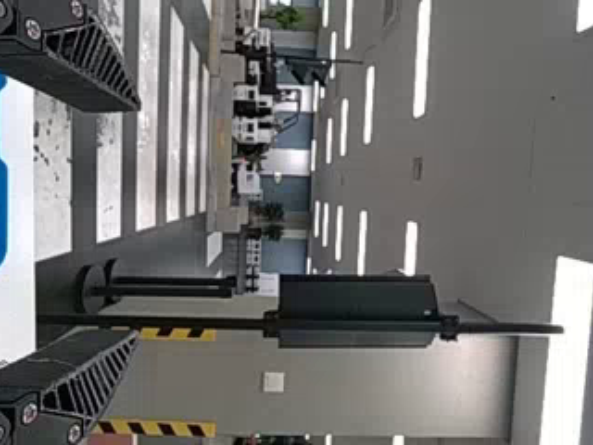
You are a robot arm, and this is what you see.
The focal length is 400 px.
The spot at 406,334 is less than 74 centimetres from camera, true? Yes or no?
No.

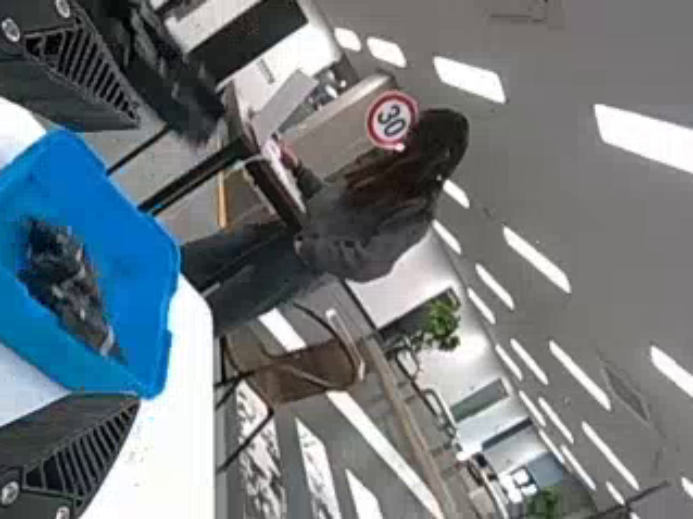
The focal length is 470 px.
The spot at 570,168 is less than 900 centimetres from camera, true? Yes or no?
Yes.

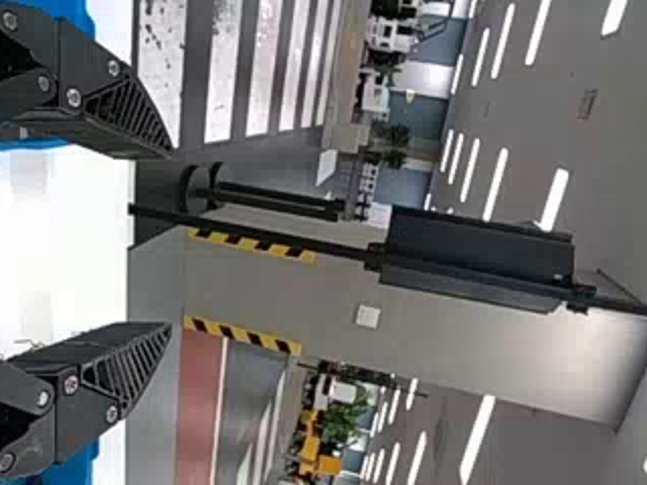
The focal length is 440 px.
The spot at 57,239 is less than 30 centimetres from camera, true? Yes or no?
No.

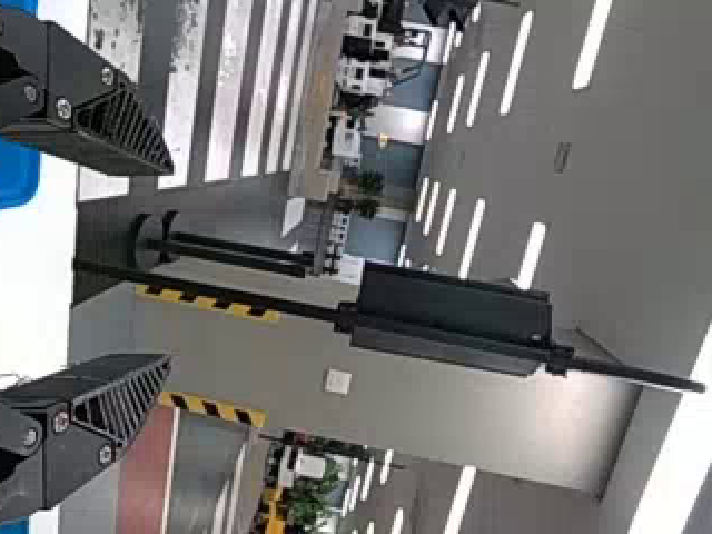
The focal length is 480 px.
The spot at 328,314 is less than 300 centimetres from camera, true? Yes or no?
Yes.

